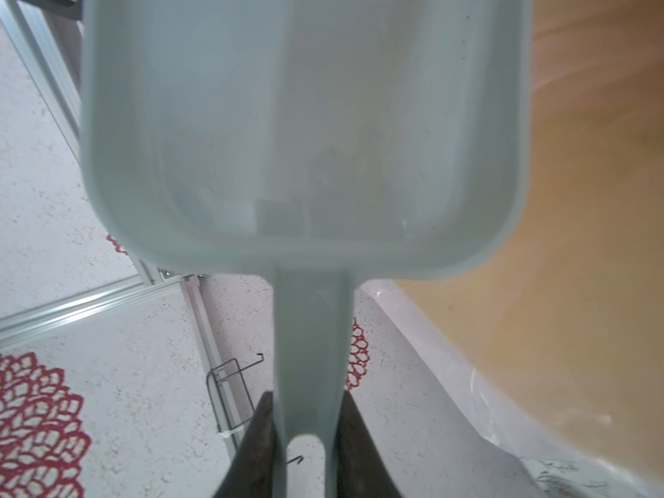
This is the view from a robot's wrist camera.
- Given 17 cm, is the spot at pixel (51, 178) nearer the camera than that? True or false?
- False.
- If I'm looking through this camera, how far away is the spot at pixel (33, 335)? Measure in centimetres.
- 41.8 cm.
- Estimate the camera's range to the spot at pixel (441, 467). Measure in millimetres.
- 482 mm.
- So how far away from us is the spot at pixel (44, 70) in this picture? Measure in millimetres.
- 230 mm.
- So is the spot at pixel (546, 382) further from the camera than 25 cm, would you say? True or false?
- False.
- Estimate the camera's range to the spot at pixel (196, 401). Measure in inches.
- 17.1 in.
